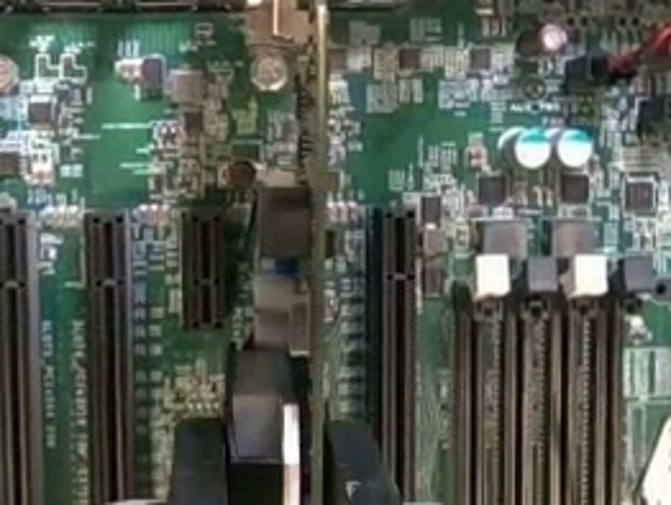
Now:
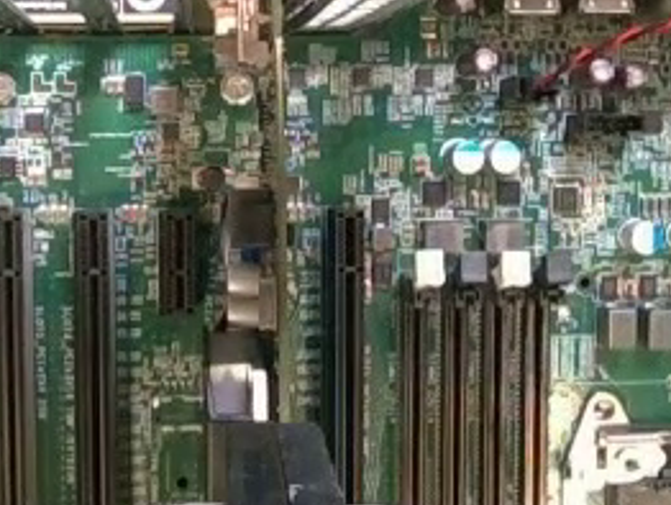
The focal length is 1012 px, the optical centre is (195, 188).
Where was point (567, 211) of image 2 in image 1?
[640, 209]
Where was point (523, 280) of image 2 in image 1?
[598, 288]
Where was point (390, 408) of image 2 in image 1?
[443, 432]
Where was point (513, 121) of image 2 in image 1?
[580, 108]
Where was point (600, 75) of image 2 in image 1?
out of view
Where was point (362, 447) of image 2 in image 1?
[413, 475]
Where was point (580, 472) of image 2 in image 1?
[656, 503]
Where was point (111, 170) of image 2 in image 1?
[127, 166]
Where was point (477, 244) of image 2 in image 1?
[541, 247]
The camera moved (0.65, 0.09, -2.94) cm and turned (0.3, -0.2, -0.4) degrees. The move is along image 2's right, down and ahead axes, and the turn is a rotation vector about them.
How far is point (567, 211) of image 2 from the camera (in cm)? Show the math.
In image 1: (640, 209)
Lens distortion: small
Without the rotation = (640, 209) rotated by (-0.3, 0.2, 0.4) degrees = (644, 217)
Parallax in x = 644 - 567 = 77 px
Pixels from centre = 644 - 195 = 449 px
Depth = (focal length * move right - pixels from centre * move ahead) / parallax = (1012 * 0.65 - 449 * (-2.94)) / 77 = (657.8 - (-1320.06)) / 77 = 1977.86 / 77 = 25.7 cm
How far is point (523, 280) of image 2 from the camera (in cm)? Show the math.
In image 1: (598, 288)
Lens distortion: small
Without the rotation = (598, 288) rotated by (-0.3, 0.2, 0.4) degrees = (602, 296)
Parallax in x = 602 - 523 = 79 px
Pixels from centre = 602 - 195 = 407 px
Depth = (focal length * move right - pixels from centre * move ahead) / parallax = (1012 * 0.65 - 407 * (-2.94)) / 79 = (657.8 - (-1196.58)) / 79 = 1854.38 / 79 = 23.5 cm
